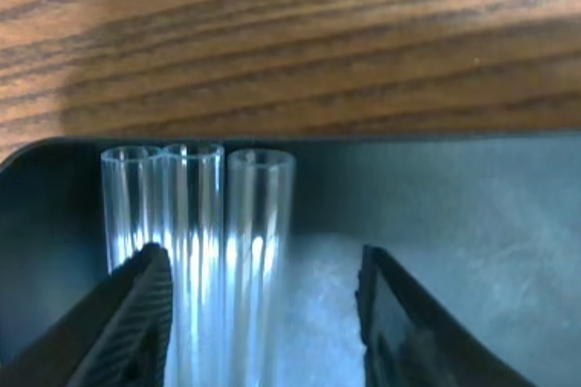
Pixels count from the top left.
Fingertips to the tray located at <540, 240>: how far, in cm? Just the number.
8.3
